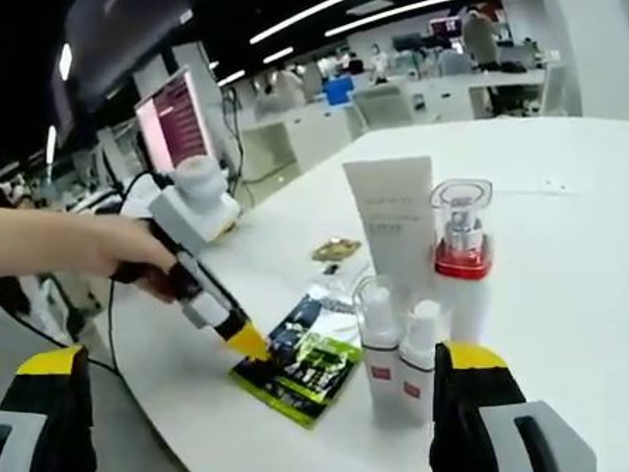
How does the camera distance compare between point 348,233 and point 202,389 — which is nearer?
point 202,389

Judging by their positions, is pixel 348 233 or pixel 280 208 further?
pixel 280 208

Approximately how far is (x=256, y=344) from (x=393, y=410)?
150 millimetres

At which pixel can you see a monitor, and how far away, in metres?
[178, 120], 0.598 metres

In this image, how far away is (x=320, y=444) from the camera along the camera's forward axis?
20.5 centimetres

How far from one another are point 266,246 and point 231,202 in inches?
11.44

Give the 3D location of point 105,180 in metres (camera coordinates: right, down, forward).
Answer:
(-1.100, -0.292, 1.290)

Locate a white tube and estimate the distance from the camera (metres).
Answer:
(393, 211), 0.190 metres

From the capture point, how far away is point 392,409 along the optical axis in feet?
0.72

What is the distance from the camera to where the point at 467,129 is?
0.86 m

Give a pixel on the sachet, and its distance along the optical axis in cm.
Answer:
(307,369), 28.0 cm

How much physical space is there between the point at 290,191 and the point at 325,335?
21.59 inches

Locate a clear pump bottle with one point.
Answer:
[460,246]

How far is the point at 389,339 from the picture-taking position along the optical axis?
0.18m

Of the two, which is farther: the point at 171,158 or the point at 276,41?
the point at 276,41

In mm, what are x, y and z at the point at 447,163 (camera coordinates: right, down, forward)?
(325, -167, 657)

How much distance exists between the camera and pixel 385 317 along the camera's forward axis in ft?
0.59

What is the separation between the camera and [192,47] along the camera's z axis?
3.93 m

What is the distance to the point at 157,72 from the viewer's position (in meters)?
3.80

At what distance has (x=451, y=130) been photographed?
89.5 centimetres

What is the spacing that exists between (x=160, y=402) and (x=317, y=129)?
110.80 inches
